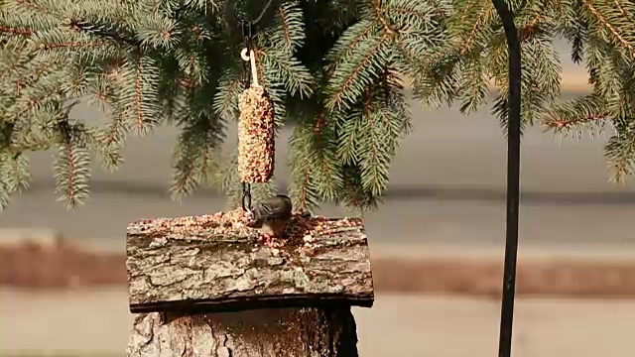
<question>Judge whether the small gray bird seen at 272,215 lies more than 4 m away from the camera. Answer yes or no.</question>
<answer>No.</answer>
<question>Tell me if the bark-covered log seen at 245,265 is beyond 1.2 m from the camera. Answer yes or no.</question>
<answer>Yes.</answer>
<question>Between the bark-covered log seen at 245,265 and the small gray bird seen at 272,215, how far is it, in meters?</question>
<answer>The distance from the small gray bird seen at 272,215 to the bark-covered log seen at 245,265 is 0.08 m.</answer>
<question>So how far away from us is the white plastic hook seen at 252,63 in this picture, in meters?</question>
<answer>As far as I can tell, the white plastic hook seen at 252,63 is 2.10 m from the camera.</answer>
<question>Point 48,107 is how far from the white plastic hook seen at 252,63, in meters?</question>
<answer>The actual distance between the white plastic hook seen at 252,63 and point 48,107 is close to 0.97 m.</answer>
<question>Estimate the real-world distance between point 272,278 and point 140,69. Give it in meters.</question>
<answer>Going straight from point 272,278 to point 140,69 covers 0.88 m.</answer>
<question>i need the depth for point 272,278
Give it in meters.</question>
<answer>The photo places point 272,278 at a depth of 2.01 m.</answer>
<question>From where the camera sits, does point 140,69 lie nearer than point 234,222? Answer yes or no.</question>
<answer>No.</answer>
